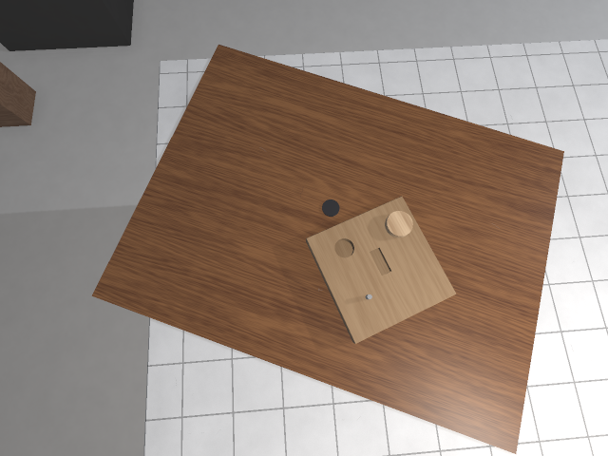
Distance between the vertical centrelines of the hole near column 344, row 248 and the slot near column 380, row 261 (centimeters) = 4.6 cm
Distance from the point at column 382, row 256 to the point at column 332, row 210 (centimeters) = 8.6 cm
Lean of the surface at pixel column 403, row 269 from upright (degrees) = 90°
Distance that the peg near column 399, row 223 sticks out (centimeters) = 1.0 cm
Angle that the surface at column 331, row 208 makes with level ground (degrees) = 0°
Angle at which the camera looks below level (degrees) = 76°
